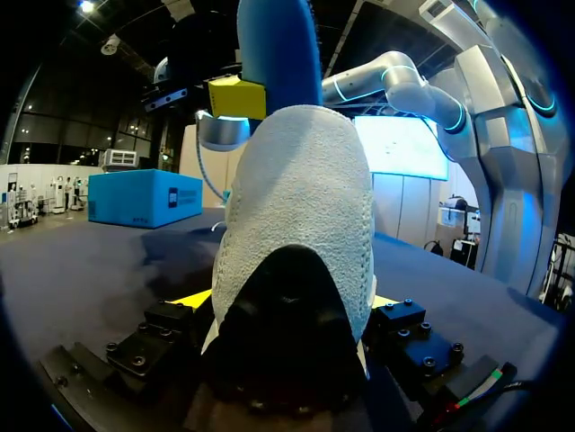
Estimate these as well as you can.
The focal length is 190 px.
The z-distance from the camera to pixel (x=261, y=82) is 8.4 centimetres.
Measured from the camera, pixel (x=436, y=312) sits behind pixel (x=239, y=103) by 2.6 centimetres.
Weighing pixel (x=370, y=340) against pixel (x=414, y=236) for camera distance, the nearer is pixel (x=370, y=340).
The depth of pixel (x=132, y=159) is 226.9 centimetres.
The segment joining pixel (x=436, y=312) and pixel (x=132, y=159) has a length of 361.0 centimetres.
